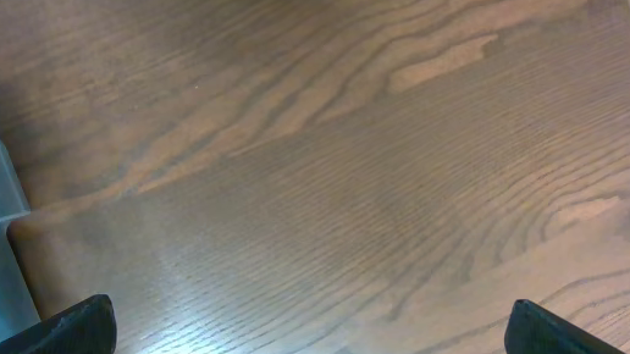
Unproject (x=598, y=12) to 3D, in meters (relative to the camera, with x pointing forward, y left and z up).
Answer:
(0.395, -0.281, 0.162)

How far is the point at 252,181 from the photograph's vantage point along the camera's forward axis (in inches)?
12.51

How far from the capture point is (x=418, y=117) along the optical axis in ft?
1.149

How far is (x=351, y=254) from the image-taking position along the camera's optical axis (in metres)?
0.332

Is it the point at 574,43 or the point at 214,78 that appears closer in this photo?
the point at 214,78

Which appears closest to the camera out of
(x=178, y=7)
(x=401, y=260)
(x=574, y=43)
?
(x=178, y=7)

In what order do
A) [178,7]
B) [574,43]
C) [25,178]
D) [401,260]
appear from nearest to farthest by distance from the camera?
[25,178], [178,7], [401,260], [574,43]

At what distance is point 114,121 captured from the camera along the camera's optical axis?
0.978 feet

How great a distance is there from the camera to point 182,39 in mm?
311

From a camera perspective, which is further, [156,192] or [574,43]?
[574,43]

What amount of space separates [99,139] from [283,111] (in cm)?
14.2

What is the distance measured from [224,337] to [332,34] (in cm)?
26.3

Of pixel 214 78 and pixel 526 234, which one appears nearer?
pixel 214 78

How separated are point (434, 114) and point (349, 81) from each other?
8.2cm

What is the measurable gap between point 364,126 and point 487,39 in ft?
0.481

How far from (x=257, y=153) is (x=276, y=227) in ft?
0.204

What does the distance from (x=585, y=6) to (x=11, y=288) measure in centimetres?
54.4

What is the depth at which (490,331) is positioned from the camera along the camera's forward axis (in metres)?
0.356

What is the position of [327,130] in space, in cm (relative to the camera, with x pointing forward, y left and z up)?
(33.3, -1.1, 3.9)

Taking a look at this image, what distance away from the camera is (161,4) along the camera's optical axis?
309 millimetres

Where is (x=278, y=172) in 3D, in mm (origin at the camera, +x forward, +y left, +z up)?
(322, 29, 3)

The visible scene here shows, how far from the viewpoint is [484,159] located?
36.2 cm

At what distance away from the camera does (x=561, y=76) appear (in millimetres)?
383
